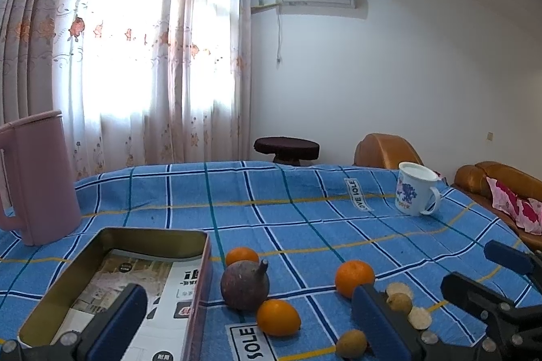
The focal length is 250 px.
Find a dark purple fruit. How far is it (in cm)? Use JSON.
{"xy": [245, 280], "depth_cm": 22.5}
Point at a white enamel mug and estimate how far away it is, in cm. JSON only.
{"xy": [416, 191], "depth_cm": 43.1}
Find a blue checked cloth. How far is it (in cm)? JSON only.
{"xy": [299, 216], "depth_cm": 43.3}
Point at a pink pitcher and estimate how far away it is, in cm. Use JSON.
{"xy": [58, 209], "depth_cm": 33.0}
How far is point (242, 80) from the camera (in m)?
2.215
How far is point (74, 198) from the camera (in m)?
0.374
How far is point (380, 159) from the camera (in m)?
1.336
